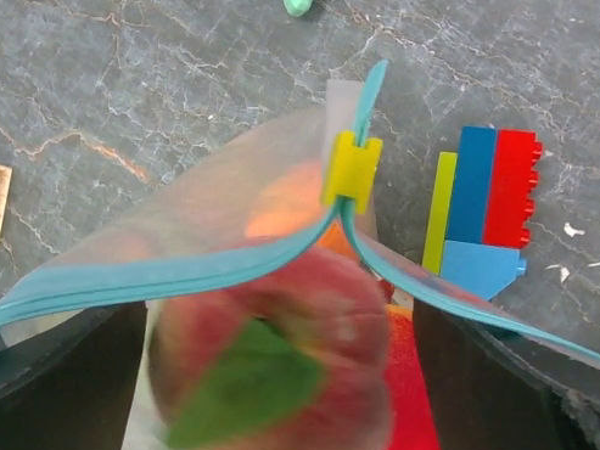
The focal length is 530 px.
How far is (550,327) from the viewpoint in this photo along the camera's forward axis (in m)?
0.30

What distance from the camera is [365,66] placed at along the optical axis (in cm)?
34.5

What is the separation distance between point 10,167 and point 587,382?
0.43m

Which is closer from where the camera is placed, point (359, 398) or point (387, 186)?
point (359, 398)

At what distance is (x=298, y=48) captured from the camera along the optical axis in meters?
0.36

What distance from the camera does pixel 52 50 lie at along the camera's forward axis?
0.41 meters

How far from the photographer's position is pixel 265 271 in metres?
0.10

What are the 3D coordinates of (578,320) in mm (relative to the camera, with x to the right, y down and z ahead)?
(154, 53, 293)

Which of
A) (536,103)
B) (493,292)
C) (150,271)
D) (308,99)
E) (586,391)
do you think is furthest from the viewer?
(308,99)

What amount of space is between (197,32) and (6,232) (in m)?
0.21

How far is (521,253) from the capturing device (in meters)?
0.30

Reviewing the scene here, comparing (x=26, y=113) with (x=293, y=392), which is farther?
(x=26, y=113)

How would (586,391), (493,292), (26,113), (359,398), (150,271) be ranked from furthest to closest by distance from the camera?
(26,113) > (493,292) > (359,398) > (150,271) > (586,391)

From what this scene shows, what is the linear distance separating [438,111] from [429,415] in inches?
7.99

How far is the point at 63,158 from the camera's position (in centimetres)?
39.5

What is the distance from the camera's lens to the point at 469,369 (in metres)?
0.11

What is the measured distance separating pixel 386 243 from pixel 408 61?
0.12 meters

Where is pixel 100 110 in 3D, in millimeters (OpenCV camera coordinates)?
(-151, -87, 393)

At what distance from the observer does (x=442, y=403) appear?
125 millimetres

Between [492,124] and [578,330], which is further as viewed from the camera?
[492,124]

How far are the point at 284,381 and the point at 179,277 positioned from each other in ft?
0.13

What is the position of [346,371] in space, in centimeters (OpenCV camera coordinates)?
(1.1, 3.5, 12.4)

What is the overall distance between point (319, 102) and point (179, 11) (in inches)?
5.24
